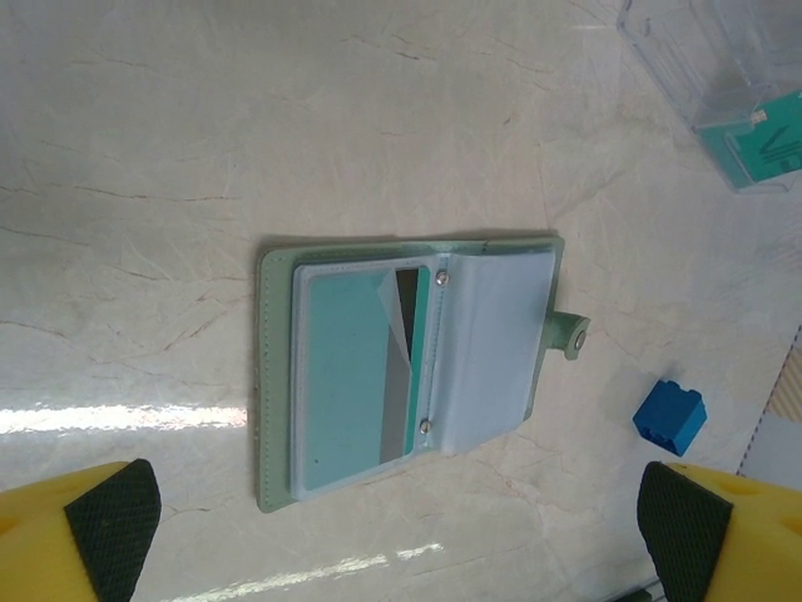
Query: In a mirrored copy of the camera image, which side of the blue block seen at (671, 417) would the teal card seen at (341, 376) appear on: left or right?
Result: Right
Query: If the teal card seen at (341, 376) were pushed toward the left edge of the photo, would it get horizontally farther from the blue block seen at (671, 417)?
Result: Yes
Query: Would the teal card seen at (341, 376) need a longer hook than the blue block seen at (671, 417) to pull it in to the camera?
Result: No
